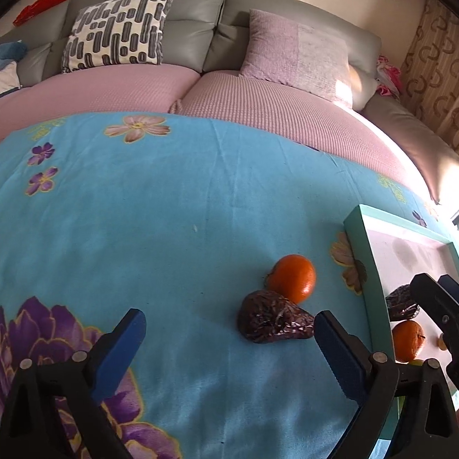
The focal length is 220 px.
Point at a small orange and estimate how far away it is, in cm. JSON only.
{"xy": [292, 278], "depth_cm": 13.7}
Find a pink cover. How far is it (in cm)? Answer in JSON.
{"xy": [112, 88], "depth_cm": 32.6}
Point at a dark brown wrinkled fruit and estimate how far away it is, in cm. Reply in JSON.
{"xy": [267, 317], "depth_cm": 11.8}
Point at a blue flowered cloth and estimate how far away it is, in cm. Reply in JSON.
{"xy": [90, 217], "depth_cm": 15.5}
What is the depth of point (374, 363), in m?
0.060
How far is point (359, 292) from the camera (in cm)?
17.5
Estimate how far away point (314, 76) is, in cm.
48.5
